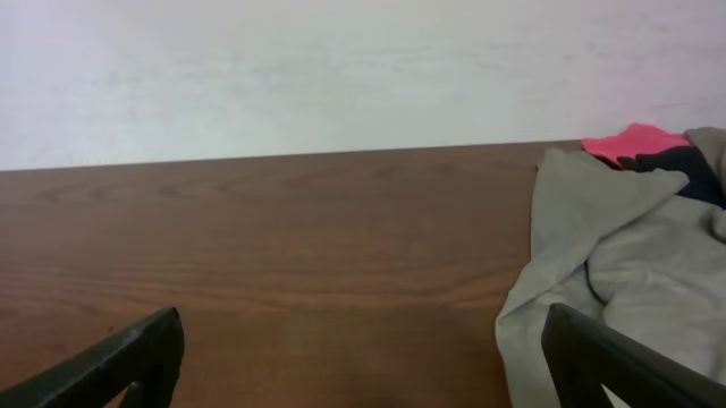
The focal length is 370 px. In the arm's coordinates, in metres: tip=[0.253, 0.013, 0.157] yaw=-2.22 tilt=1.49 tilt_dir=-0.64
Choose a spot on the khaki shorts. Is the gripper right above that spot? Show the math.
Khaki shorts: at (658, 272)
Spot straight below the gripper: below the picture
Error right in the picture ≈ 0.232 m
Error up in the picture ≈ 0.170 m
Picture right, in the arm's axes = (cos(yaw), sin(yaw)) = (cos(-2.22), sin(-2.22)) = (-0.605, -0.797)
Picture up, in the arm's axes = (-sin(yaw), cos(yaw)) = (0.797, -0.605)
Move = error right × picture right + error up × picture up = 0.232 × (-0.605, -0.797) + 0.170 × (0.797, -0.605) = (-0.005, -0.288) m
New position = tip + move = (0.253, 0.013) + (-0.005, -0.288) = (0.248, -0.275) m
Length of the move = √((-0.005)² + (-0.288)²) = 0.288 m
Lined up (within 0.02 m)? 0.288 ≥ 0.02, so no
